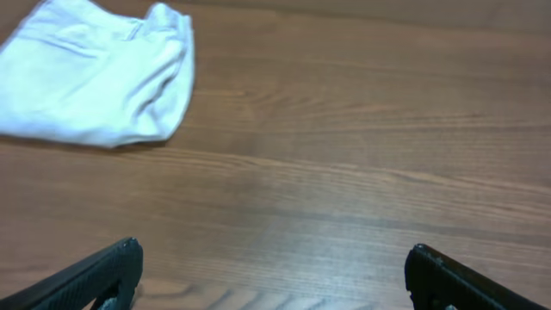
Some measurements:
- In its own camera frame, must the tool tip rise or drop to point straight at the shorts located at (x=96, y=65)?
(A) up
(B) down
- A
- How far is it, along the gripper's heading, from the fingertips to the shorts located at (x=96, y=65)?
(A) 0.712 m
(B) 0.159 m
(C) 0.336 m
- C
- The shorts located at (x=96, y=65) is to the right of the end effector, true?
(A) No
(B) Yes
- A
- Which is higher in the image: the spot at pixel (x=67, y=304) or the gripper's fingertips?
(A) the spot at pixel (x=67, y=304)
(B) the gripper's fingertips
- B
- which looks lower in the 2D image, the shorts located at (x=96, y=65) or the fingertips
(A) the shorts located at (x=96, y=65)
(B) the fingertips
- B
